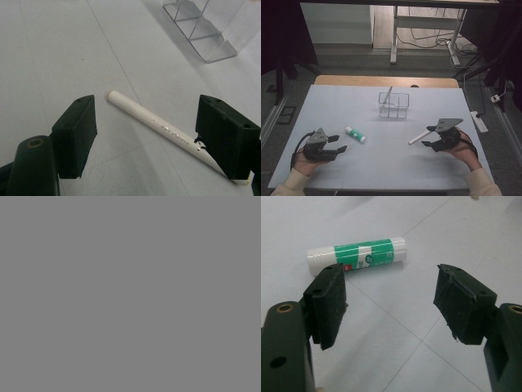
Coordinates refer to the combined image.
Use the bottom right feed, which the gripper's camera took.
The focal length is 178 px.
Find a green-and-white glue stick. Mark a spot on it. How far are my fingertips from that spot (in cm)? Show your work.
Where the fingertips would meet: pixel (387, 286), depth ~ 10.8 cm
Green-and-white glue stick: pixel (357, 255), depth ~ 16.9 cm
Forward = object depth - fingertip depth = 16.9 - 10.8 = 6.1 cm
Right of the fingertips ~ -2.5 cm
Down from the fingertips ~ -3.2 cm
Total distance = sqrt(forward**2 + right**2 + down**2) = sqrt(6.1**2 + (-2.5)**2 + (-3.2)**2) = 7.3 cm
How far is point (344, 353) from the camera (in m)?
0.141
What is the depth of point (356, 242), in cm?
20.7
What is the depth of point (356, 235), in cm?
21.3
